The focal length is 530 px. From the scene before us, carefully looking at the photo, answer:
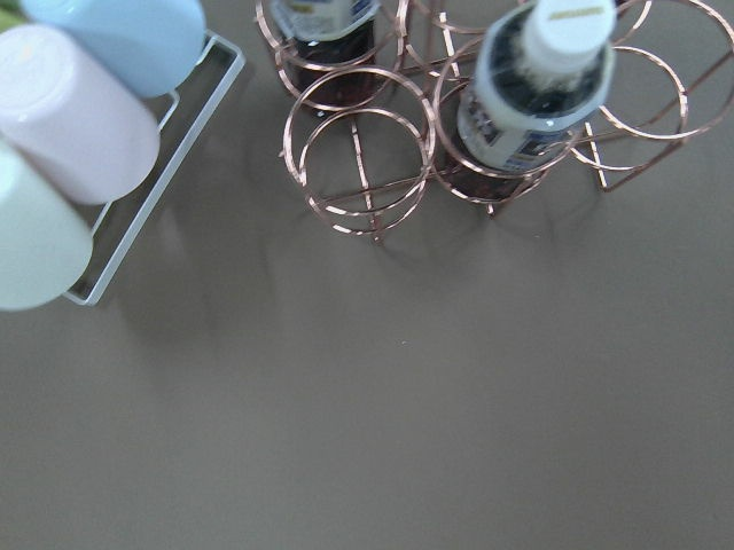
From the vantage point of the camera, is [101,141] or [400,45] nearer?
[101,141]

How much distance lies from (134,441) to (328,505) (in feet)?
0.515

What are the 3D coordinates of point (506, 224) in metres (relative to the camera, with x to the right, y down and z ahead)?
(0.107, -0.042, 0.413)

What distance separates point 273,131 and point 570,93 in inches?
10.14

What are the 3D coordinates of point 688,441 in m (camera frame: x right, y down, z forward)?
(0.236, 0.120, 0.390)

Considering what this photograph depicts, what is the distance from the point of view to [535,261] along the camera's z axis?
0.409 m

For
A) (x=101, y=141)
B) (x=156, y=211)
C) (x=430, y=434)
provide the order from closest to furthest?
(x=101, y=141)
(x=430, y=434)
(x=156, y=211)

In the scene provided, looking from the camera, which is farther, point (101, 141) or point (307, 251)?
point (307, 251)

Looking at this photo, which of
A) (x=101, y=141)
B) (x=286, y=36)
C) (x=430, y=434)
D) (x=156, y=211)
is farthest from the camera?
(x=156, y=211)

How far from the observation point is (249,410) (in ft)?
1.341

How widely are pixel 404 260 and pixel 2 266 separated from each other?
26.1cm

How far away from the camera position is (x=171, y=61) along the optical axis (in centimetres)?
34.1

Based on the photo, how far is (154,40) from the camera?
1.057 feet

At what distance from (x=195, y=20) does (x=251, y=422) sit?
11.21 inches

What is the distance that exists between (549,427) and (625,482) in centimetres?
6.6

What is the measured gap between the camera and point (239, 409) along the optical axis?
0.409 metres

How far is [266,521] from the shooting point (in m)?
0.400

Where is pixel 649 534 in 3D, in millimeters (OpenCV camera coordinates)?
(205, 186, 385)

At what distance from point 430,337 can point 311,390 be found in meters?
0.100

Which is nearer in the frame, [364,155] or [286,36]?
[286,36]

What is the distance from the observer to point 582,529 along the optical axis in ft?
1.273

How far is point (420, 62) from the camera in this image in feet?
1.400

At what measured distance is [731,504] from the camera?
38.4 cm
